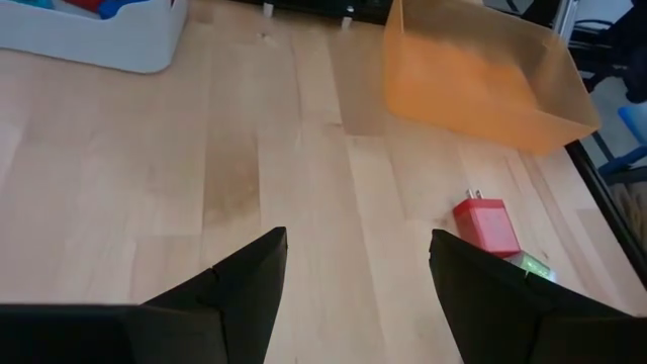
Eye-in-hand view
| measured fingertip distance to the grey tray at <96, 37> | 31 cm |
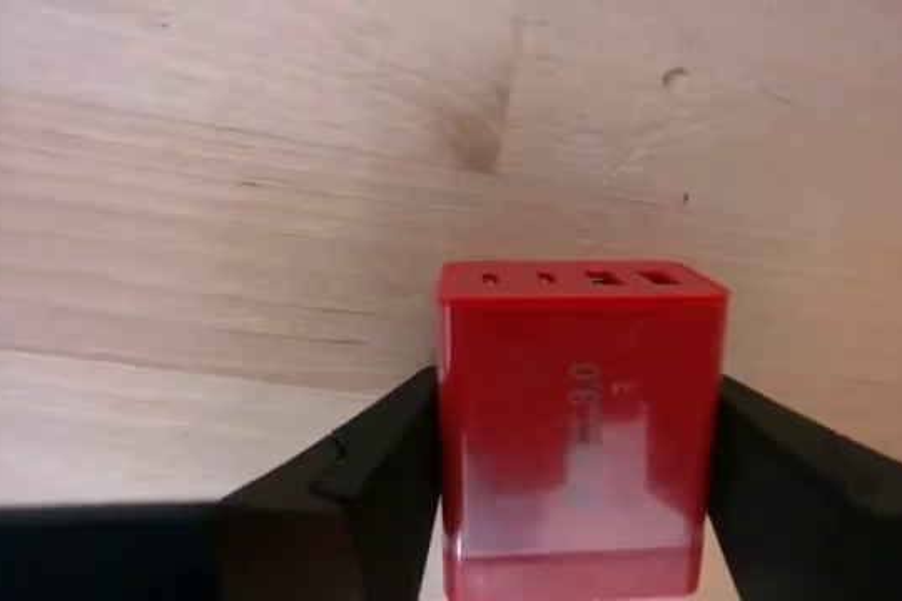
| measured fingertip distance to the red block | 3 cm |
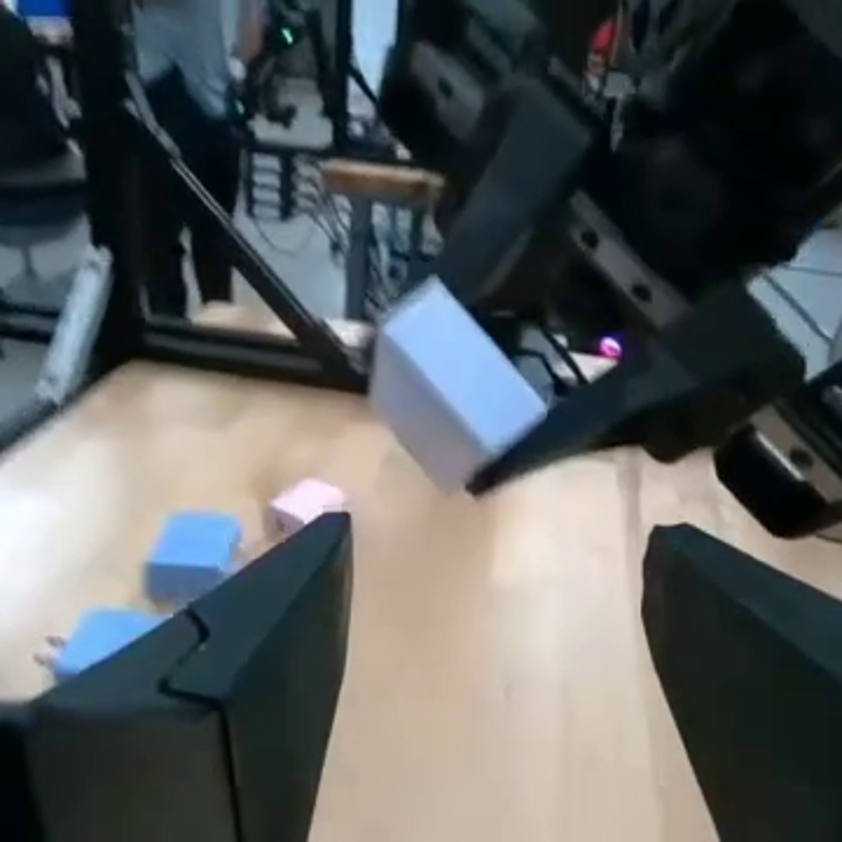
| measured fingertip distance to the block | 4 cm |
